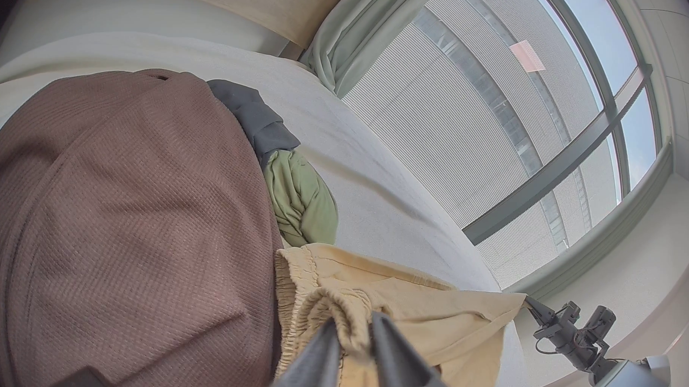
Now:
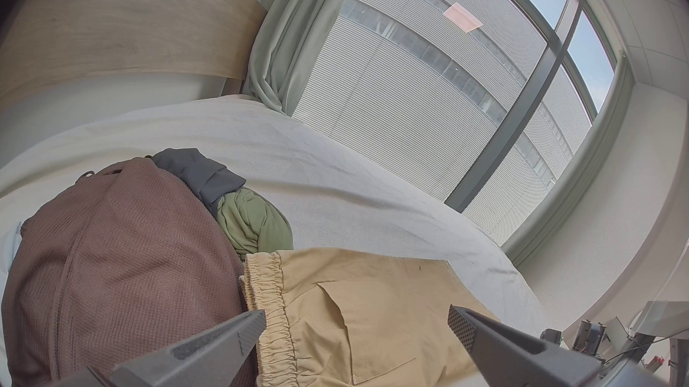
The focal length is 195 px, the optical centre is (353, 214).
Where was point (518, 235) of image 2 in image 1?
[521, 284]
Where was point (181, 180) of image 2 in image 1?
[234, 116]
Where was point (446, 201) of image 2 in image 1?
[463, 230]
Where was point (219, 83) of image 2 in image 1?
[281, 44]
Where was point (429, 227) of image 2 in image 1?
[450, 250]
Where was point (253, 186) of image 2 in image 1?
[302, 152]
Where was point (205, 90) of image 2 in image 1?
[265, 46]
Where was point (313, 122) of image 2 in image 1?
[360, 112]
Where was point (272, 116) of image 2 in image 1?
[325, 93]
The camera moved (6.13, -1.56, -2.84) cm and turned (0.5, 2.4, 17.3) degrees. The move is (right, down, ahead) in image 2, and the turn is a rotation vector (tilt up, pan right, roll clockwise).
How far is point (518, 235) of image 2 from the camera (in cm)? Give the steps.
Match in image 1: (521, 284)
Lens distortion: too large to triangulate
Estimated depth ≈ 139.1 cm
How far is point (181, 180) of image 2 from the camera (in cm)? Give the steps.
Match in image 1: (234, 116)
Lens distortion: too large to triangulate
Estimated depth ≈ 19.1 cm
